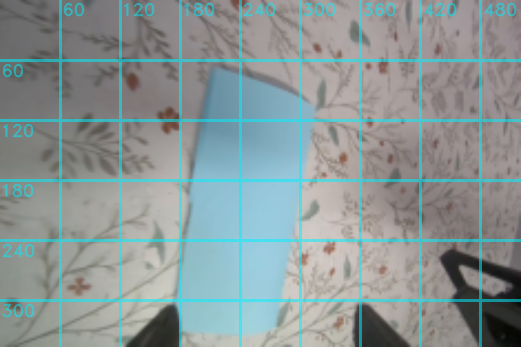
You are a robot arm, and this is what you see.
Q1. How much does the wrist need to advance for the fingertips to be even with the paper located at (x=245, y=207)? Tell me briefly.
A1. 10.7 cm.

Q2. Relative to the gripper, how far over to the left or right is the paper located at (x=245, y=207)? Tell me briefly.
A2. About 1.9 cm to the left.

